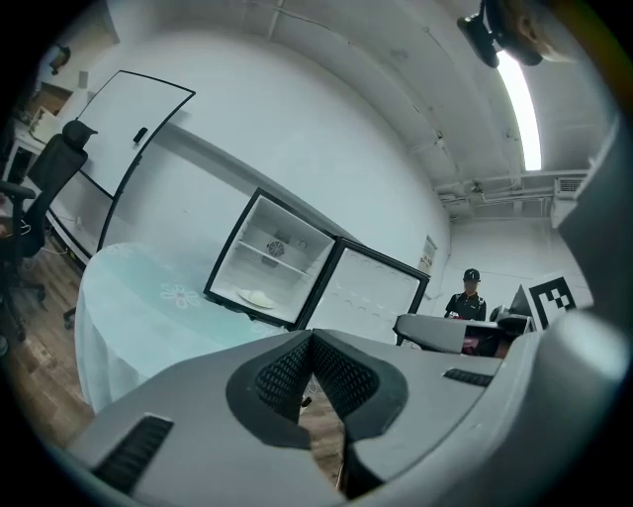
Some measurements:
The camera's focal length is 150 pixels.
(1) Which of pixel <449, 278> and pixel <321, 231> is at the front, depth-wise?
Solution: pixel <321, 231>
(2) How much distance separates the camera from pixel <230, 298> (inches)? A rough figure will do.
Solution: 21
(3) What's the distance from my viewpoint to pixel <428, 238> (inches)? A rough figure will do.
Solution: 76
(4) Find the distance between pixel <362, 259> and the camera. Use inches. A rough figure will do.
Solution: 24
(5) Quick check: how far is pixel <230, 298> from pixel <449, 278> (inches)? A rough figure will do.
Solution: 121
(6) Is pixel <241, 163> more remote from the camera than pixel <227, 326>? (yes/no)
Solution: Yes
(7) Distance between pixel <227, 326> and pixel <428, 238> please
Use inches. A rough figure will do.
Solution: 99
